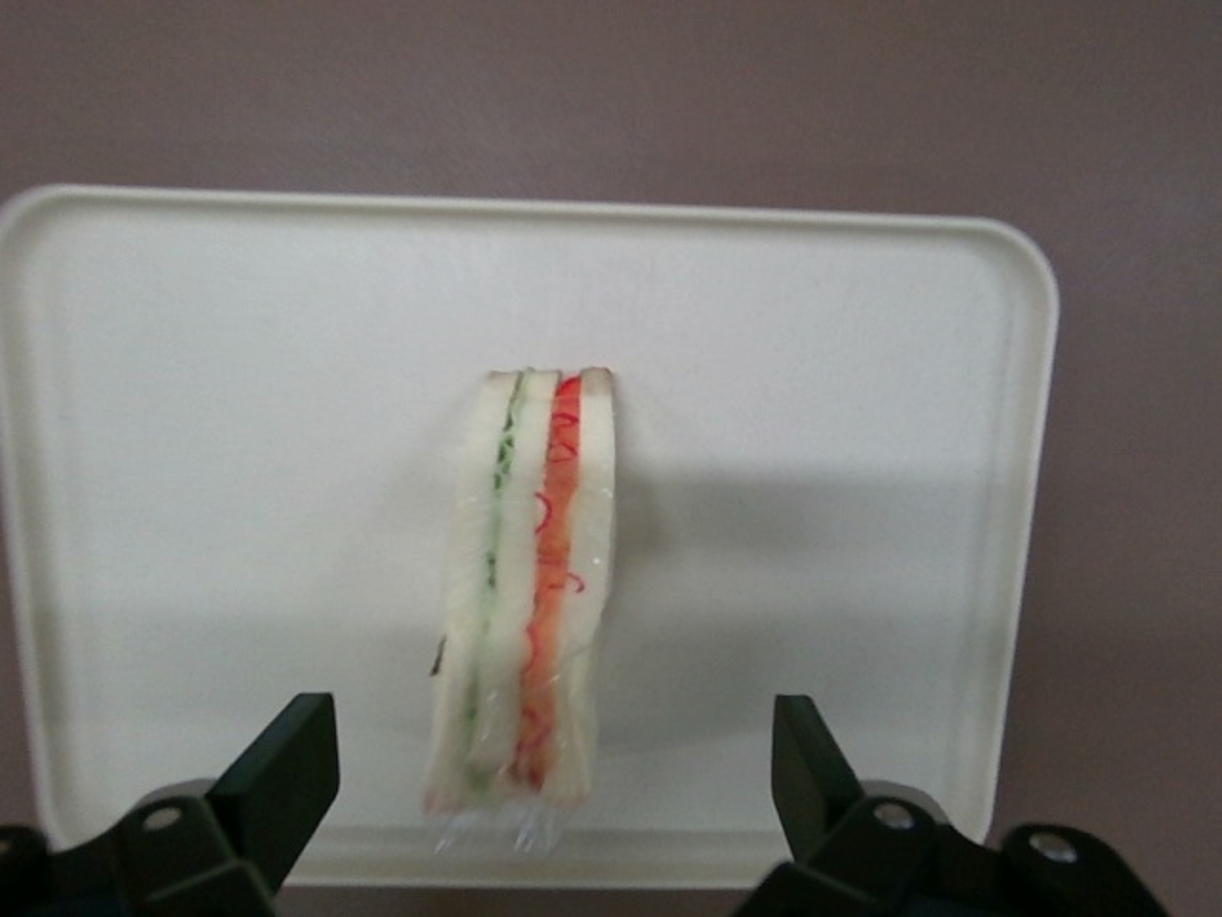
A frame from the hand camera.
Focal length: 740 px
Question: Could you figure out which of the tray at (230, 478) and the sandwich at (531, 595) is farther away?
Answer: tray

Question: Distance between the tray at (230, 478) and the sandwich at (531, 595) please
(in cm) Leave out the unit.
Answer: 13.9

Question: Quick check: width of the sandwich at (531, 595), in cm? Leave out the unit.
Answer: 4.7

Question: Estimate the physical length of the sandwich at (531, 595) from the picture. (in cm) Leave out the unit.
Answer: 14.3

